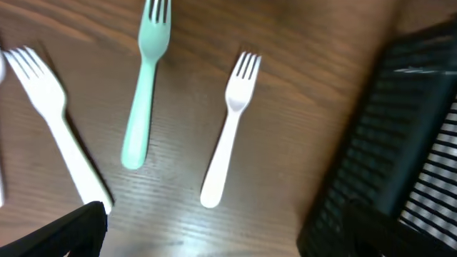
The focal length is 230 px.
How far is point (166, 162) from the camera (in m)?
0.233
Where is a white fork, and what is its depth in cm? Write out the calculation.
Pixel: (230, 128)
Edge pixels: (206, 207), (251, 50)
Span in pixels = sqrt((251 - 206)^2 + (207 - 50)^2) = 163 px
Physical span: about 16.8 cm
Distance = focal length * physical span / span in pixels = 230 * 16.8 / 163 = 23.7 cm
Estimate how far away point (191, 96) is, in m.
0.223
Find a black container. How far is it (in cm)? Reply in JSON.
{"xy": [386, 143], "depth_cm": 20.5}
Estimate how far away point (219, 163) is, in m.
0.240
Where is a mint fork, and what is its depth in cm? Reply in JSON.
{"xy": [143, 93], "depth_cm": 20.9}
